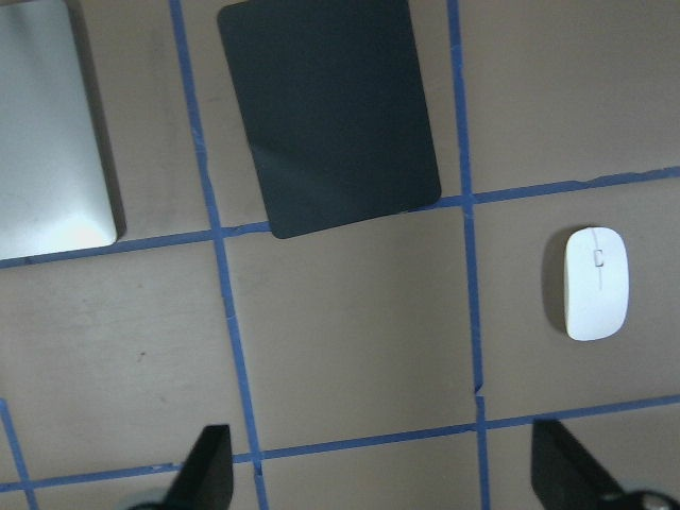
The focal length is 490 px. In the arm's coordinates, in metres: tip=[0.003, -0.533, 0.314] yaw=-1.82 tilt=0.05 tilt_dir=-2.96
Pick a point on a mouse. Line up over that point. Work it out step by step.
Mouse: pixel (596, 257)
Where the gripper would land: (348, 263)
Gap right in the picture ~ 0.234 m
Gap up in the picture ~ 0.003 m
Picture right, in the arm's axes = (cos(yaw), sin(yaw)) = (cos(-1.82), sin(-1.82)) = (-0.247, -0.969)
Picture up, in the arm's axes = (-sin(yaw), cos(yaw)) = (0.969, -0.247)
Move = gap right * picture right + gap up * picture up = 0.234 * (-0.247, -0.969) + 0.003 * (0.969, -0.247) = (-0.055, -0.227) m
New position = tip + move = (0.003, -0.533) + (-0.055, -0.227) = (-0.052, -0.760) m
Length of the move = sqrt((-0.055)**2 + (-0.227)**2) = 0.234 m
Lined up before moving (within 0.02 m)? 0.234 >= 0.02, so no
